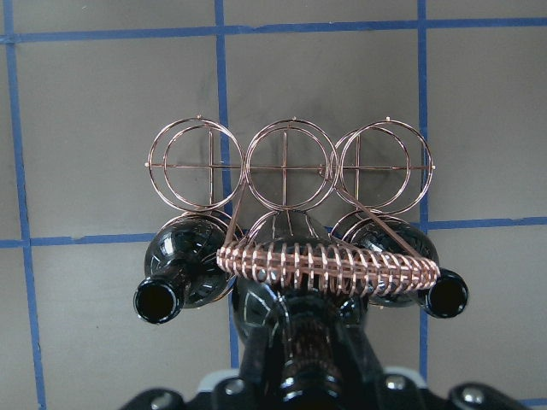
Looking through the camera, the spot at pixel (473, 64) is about 46.6 cm away.
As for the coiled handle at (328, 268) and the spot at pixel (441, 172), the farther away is the spot at pixel (441, 172).
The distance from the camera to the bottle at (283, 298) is 16.7 cm.
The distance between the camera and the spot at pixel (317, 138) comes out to 46.5 cm.
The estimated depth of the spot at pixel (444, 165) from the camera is 47.7 cm.
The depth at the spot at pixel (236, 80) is 46.2 cm.
